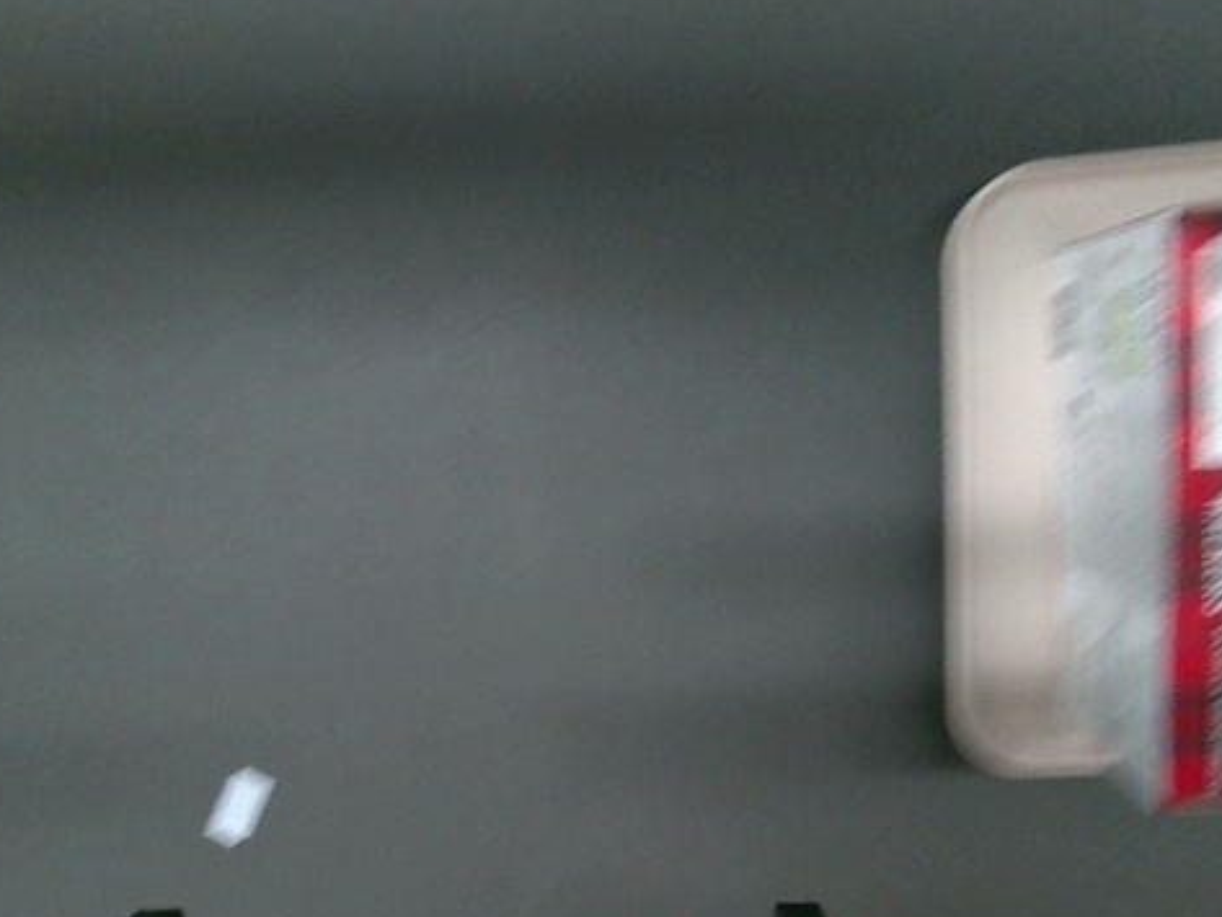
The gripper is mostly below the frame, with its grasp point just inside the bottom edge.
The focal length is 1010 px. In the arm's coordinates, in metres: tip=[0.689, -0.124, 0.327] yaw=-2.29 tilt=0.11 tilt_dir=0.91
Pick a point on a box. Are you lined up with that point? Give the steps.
Box: at (1171, 541)
Spot straight below the gripper: (589, 586)
Offset right in the picture: about 0.218 m
Offset up in the picture: about 0.032 m
Picture right, in the arm's axes = (cos(yaw), sin(yaw)) = (cos(-2.29), sin(-2.29)) = (-0.659, -0.752)
Picture up, in the arm's axes = (-sin(yaw), cos(yaw)) = (0.752, -0.659)
Move = offset right * picture right + offset up * picture up = 0.218 * (-0.659, -0.752) + 0.032 * (0.752, -0.659) = (-0.120, -0.185) m
New position = tip + move = (0.689, -0.124) + (-0.120, -0.185) = (0.569, -0.309) m
Distance to move = sqrt((-0.120)^2 + (-0.185)^2) = 0.221 m
Lined up (within 0.02 m)? 0.221 >= 0.02, so no
